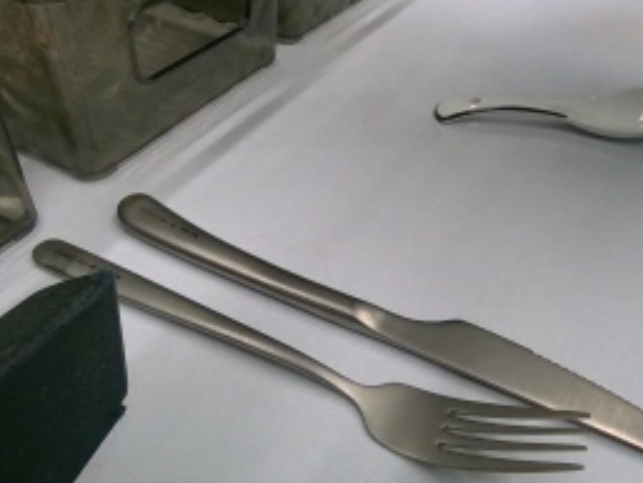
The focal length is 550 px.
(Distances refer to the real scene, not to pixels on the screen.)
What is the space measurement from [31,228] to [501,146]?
22.3 centimetres

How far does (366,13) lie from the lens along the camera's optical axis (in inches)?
15.45

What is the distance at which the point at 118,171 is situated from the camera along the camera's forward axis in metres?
0.244

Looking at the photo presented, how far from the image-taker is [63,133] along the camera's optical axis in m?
0.224

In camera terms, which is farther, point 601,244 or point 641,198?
point 641,198

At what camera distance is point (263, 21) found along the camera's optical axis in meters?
0.303

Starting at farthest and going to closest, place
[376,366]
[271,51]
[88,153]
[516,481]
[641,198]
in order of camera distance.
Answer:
[271,51] > [641,198] > [88,153] > [376,366] > [516,481]

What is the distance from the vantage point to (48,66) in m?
0.203

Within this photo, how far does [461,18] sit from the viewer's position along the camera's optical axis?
39.9 cm

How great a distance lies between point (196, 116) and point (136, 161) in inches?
1.81

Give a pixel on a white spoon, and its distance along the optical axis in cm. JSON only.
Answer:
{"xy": [581, 111], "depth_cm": 30.0}

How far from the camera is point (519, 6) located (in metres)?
0.426

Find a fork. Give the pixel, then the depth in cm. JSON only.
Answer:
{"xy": [396, 411], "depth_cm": 16.6}

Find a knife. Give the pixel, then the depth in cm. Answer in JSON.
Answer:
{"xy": [409, 336], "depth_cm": 18.5}

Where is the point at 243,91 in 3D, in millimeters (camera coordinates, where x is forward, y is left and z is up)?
(302, 42, 82)

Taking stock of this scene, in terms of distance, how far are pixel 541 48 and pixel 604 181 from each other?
149 millimetres

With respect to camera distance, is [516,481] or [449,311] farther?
[449,311]

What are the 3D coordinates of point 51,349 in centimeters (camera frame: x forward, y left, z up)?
(6.7, 3.3, -1.3)

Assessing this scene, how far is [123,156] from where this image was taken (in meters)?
0.246

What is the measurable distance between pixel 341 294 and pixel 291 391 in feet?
0.137
